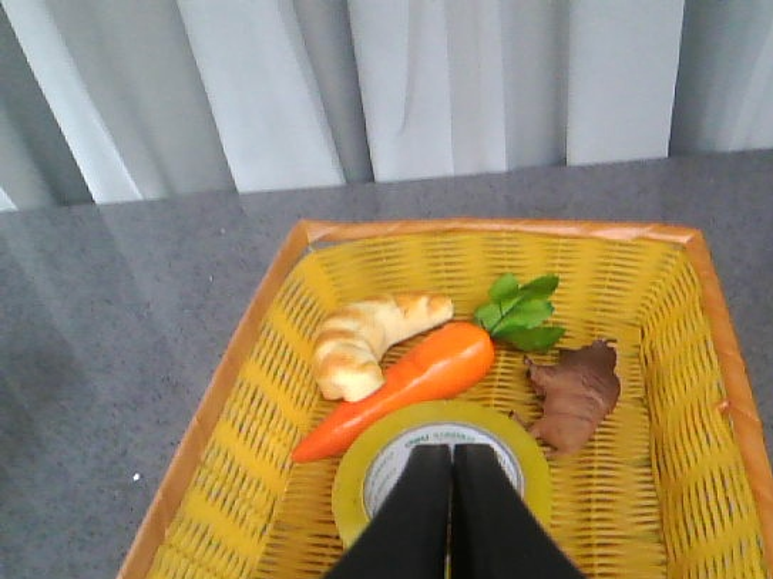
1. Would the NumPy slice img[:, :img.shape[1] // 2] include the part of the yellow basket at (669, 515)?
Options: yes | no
no
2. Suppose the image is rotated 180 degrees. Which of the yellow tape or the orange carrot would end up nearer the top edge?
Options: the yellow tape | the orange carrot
the yellow tape
